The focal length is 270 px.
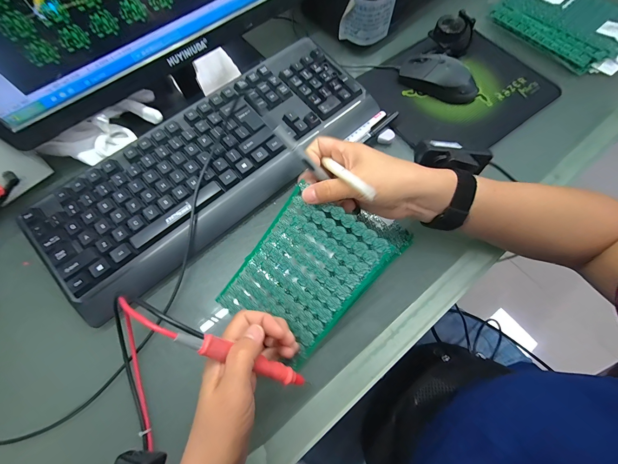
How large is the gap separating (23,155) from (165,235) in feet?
0.69

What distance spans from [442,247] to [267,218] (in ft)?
0.69

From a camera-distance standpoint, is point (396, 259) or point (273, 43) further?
point (273, 43)

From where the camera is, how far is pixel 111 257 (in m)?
0.29

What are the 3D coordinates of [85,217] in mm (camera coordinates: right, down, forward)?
(-250, -16, 303)

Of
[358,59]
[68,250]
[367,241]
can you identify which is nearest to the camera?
[367,241]

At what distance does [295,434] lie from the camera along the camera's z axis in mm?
264

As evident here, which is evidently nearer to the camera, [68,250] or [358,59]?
[68,250]

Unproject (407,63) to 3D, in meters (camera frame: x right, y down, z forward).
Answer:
(0.147, -0.251, 0.404)

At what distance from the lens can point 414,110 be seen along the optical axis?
0.40 metres

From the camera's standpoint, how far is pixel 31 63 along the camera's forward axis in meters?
0.27

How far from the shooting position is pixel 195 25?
0.33 metres

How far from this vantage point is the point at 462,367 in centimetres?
36.7

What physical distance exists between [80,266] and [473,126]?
0.53m

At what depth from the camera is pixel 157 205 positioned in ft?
1.02

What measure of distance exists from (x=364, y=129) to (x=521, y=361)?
0.47 meters

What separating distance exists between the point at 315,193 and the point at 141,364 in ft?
0.82

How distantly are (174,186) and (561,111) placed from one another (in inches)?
21.63

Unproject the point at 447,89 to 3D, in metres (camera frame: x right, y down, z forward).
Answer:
(0.197, -0.203, 0.385)

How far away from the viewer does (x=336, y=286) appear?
27.4 cm

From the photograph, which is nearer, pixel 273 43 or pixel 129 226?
pixel 129 226

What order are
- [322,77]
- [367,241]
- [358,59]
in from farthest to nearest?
1. [358,59]
2. [322,77]
3. [367,241]

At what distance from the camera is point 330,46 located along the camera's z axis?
1.490 ft
